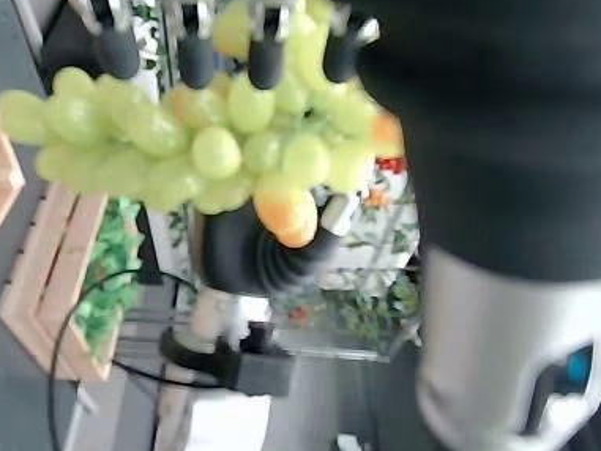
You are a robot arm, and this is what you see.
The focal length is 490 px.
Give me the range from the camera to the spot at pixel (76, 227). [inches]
31.2 inches
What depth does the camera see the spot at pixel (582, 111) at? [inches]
2.6 inches
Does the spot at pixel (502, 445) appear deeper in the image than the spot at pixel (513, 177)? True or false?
True
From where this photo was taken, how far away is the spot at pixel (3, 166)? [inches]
20.4 inches
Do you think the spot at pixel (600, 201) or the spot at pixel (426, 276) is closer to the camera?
The spot at pixel (600, 201)
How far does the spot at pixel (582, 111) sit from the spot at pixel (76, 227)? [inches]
32.9 inches
